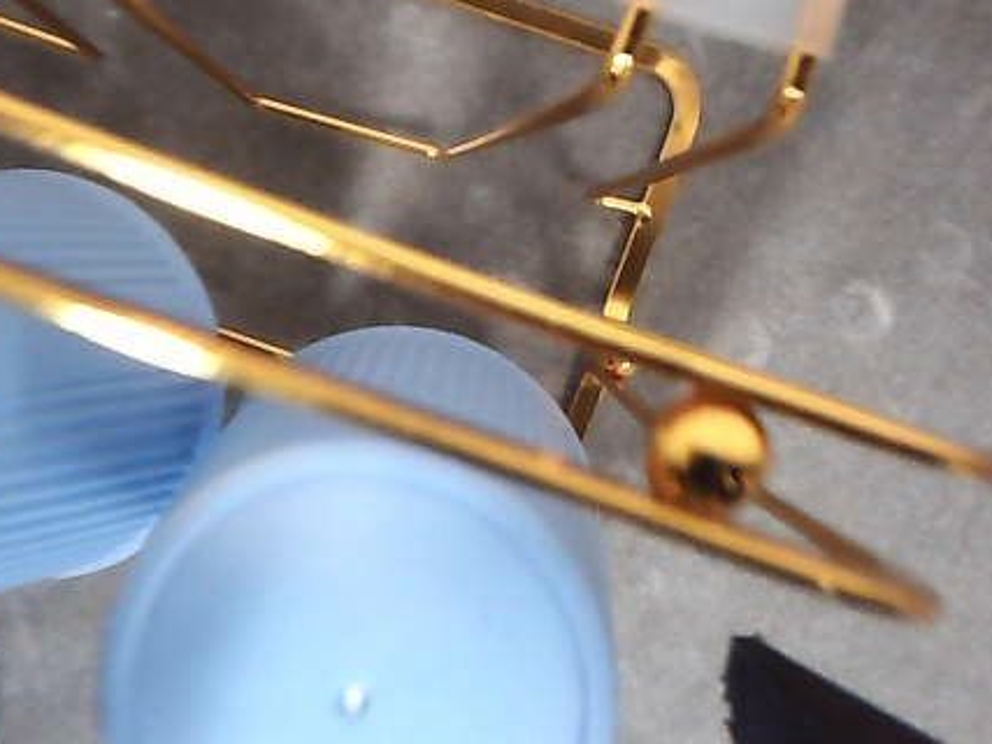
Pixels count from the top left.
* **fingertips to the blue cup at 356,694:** 0.6 in
